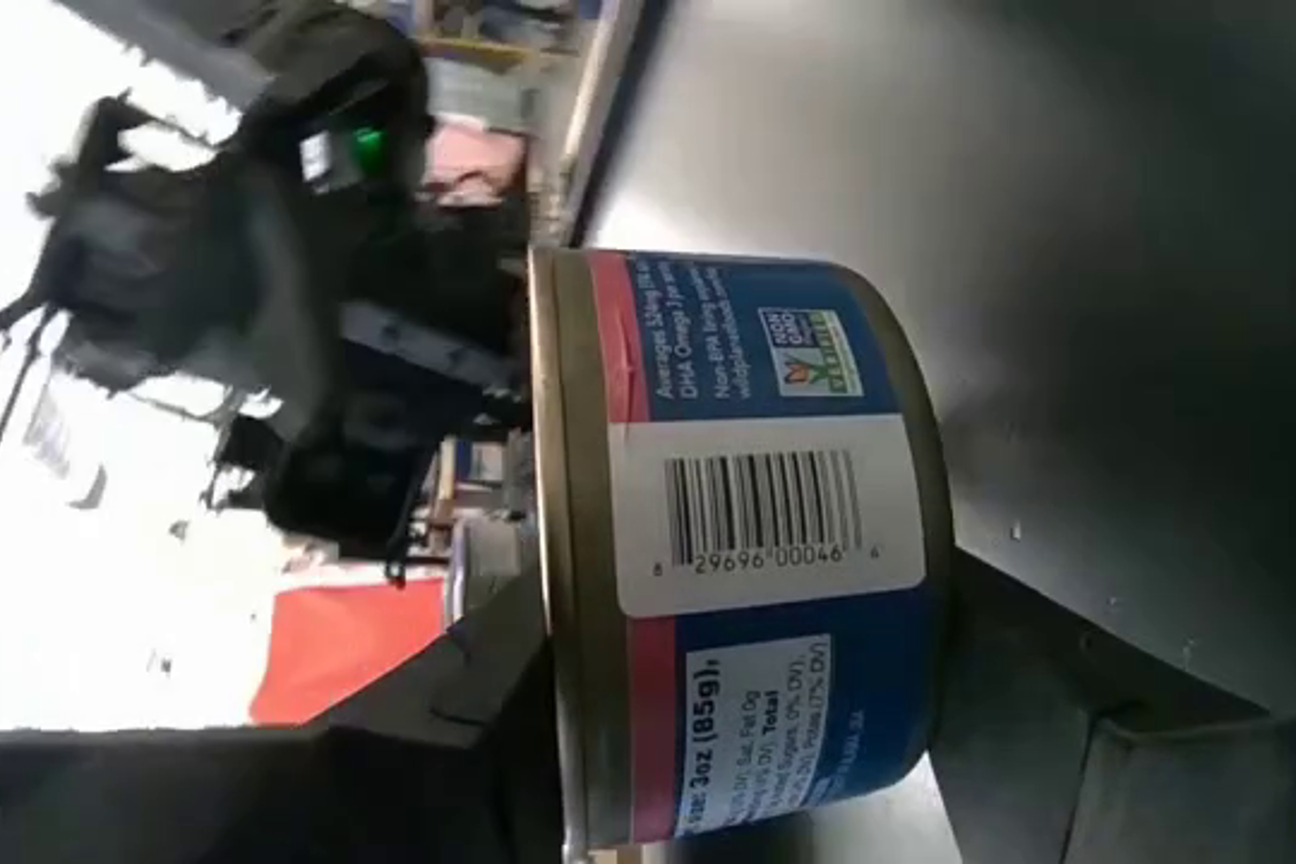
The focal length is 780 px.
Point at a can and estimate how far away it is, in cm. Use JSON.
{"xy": [747, 512], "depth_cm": 8.0}
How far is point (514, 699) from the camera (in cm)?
6.3
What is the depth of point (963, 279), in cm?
21.2
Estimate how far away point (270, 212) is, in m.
0.178
